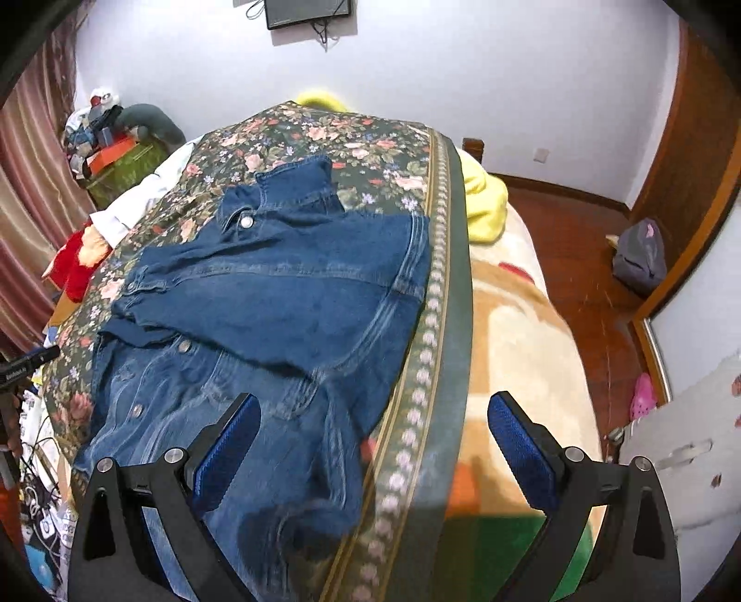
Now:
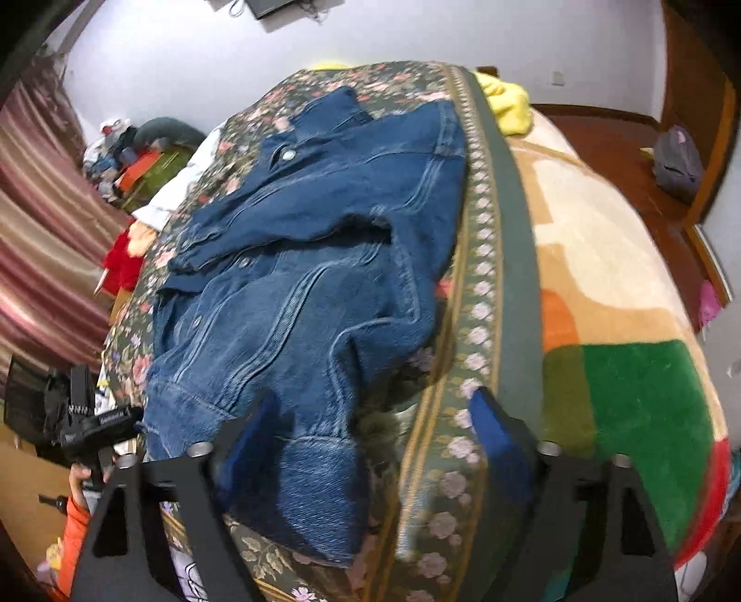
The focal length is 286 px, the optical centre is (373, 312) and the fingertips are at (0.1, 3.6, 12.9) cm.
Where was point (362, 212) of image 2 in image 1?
[301, 366]
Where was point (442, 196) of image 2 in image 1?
[387, 349]
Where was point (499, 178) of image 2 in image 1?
[449, 330]
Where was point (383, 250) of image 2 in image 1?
[317, 401]
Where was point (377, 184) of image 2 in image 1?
[324, 318]
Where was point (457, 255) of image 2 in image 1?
[388, 412]
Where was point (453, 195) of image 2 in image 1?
[398, 350]
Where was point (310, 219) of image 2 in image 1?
[251, 337]
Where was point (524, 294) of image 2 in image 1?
[437, 475]
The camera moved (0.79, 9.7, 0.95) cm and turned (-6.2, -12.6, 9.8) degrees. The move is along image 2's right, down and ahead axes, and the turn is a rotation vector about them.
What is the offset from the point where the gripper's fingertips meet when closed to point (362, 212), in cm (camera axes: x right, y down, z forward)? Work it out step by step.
Same point in image 1: (301, 366)
Lens distortion: small
Without the rotation = (301, 366) rotated by (6.2, 12.6, -9.8) degrees = (373, 339)
Shift in y = 339 - 212 = 127 px
Pixels from centre = 339 - 312 = 27 px
Depth = (focal length * move down - pixels from centre * move ahead) / shift = (286 * 9.7 - 27 * 0.95) / 127 = (2774.2 - 25.65) / 127 = 2748.55 / 127 = 21.6 cm
Right of the camera ≈ -0.9 cm
Down from the camera ≈ -7.9 cm
From the fingertips = (right, down, depth) - fingertips = (-0.9, -7.9, 21.6) - (0.1, 3.6, 12.9) = (-1.0, -11.5, 8.7) cm
Between the fingers? no
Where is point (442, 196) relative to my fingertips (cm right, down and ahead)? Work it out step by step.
Same point in image 1: (387, 349)
Lens distortion: too large to triangulate
Depth ≈ 22.0 cm
Right of the camera ≈ 5.8 cm
Down from the camera ≈ -9.7 cm
From the fingertips = (right, down, depth) - fingertips = (5.8, -9.7, 22.0) - (0.1, 3.6, 12.9) = (5.7, -13.3, 9.1) cm
Between the fingers? no
